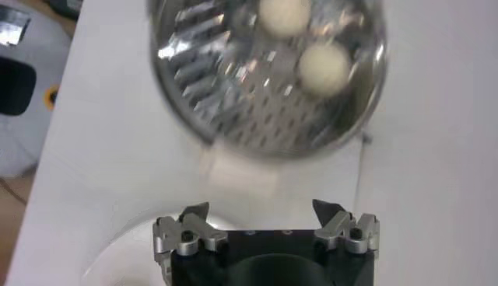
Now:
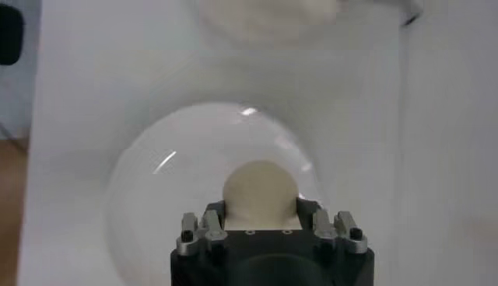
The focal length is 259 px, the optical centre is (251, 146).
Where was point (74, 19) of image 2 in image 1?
[75, 131]
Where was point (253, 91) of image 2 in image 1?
[222, 196]
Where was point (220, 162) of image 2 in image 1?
hidden
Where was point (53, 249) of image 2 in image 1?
out of view
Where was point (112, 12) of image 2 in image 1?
[108, 126]
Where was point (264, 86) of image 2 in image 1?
[233, 192]
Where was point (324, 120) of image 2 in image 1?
[283, 223]
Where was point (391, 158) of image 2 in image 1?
hidden
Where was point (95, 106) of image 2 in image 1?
[80, 206]
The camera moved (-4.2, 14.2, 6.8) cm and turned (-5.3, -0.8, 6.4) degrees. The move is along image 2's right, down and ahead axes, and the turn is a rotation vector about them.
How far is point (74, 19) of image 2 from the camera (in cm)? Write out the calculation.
Match in image 1: (75, 131)
Lens distortion: small
Without the rotation = (75, 131) rotated by (5.3, 0.8, -6.4) degrees = (77, 127)
Shift in y = 127 − 19 = 108 px
Pixels from centre = 127 − 146 = -19 px
Depth = (focal length × move down − pixels from centre × move ahead) ÷ shift = (259 × 14.2 − (-19) × 6.8) ÷ 108 = (3677.8 − (-129.2)) ÷ 108 = 3807 ÷ 108 = 35.2 cm
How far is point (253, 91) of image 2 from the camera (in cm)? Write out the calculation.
Match in image 1: (222, 196)
Lens distortion: small
Without the rotation = (222, 196) rotated by (5.3, 0.8, -6.4) degrees = (230, 174)
Shift in y = 174 − 91 = 83 px
Pixels from centre = 174 − 146 = 28 px
Depth = (focal length × move down − pixels from centre × move ahead) ÷ shift = (259 × 14.2 − 28 × 6.8) ÷ 83 = (3677.8 − 190.4) ÷ 83 = 3487.4 ÷ 83 = 42.0 cm
